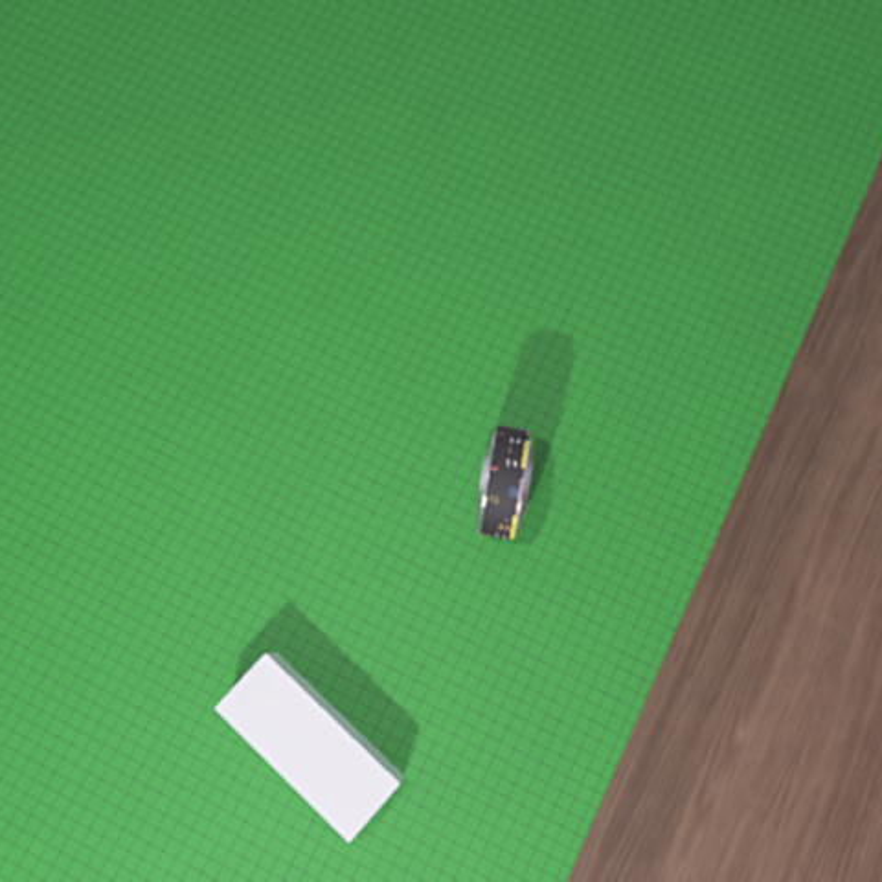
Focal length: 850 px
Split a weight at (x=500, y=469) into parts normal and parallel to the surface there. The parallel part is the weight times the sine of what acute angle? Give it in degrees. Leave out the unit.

2

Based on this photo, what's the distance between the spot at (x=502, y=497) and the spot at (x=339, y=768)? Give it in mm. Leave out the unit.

229

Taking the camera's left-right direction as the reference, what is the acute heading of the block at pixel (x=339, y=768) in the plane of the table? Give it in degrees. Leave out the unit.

43

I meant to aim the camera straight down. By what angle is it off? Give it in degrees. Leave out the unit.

13

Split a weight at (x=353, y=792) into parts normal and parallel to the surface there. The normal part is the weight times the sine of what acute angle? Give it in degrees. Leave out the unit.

90

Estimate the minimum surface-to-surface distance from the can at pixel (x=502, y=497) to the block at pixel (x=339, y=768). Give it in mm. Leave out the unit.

171

